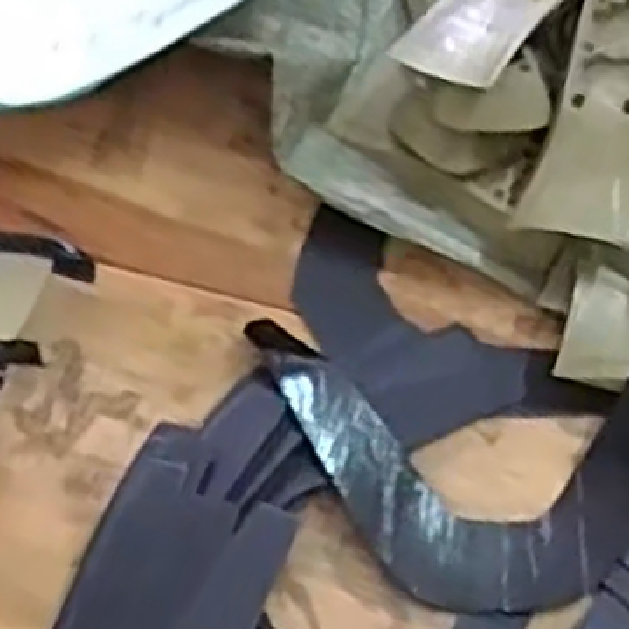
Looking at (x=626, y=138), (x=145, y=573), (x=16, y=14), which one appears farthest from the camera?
(x=16, y=14)

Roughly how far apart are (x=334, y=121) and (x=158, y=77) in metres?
0.07

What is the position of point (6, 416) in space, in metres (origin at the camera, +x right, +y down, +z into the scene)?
(-0.103, 0.034, 0.426)

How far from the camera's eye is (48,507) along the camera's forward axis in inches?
16.36

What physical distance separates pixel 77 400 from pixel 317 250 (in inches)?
3.90

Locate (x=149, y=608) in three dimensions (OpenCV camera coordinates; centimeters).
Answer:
(-4.9, 8.9, 37.7)

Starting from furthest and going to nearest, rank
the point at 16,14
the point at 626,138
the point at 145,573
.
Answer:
the point at 16,14 > the point at 626,138 > the point at 145,573

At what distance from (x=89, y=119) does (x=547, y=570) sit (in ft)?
0.78

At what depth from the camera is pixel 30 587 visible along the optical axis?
40.5cm

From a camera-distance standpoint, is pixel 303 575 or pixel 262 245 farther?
pixel 262 245

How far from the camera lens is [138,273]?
447 millimetres

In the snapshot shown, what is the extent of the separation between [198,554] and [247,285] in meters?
0.10

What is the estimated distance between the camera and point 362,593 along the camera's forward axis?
399 mm

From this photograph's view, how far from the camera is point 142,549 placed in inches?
15.18

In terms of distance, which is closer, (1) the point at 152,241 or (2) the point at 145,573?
(2) the point at 145,573

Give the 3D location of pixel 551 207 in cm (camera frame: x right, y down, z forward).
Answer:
(8.0, -3.6, 41.2)

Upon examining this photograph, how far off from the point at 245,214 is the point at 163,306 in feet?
0.15

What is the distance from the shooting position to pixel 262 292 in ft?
1.46

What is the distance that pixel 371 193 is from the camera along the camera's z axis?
44.0 centimetres

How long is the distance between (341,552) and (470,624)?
48 millimetres

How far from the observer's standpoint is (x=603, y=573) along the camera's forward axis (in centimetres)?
39.1

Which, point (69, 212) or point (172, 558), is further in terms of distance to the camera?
point (69, 212)

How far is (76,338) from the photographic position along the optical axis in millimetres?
437
